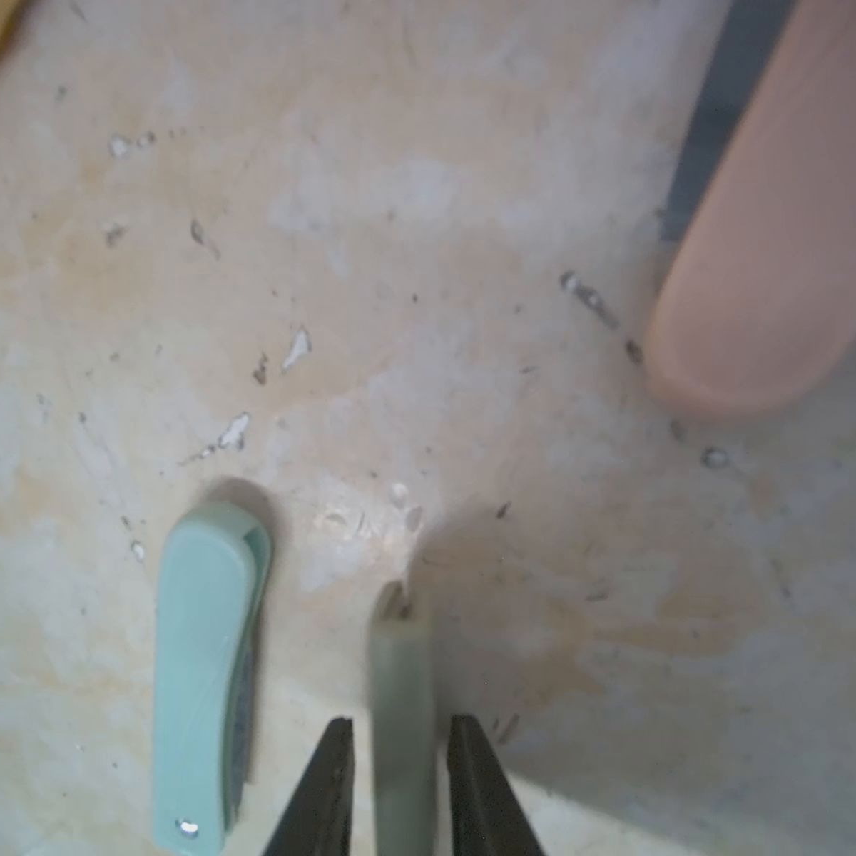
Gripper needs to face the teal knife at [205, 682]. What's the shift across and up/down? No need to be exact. 43 millimetres left and 2 millimetres up, roughly.
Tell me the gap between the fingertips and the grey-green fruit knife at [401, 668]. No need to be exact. About 22 millimetres from the grey-green fruit knife at [401, 668].
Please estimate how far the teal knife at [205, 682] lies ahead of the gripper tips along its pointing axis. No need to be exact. That'd be 8 millimetres.
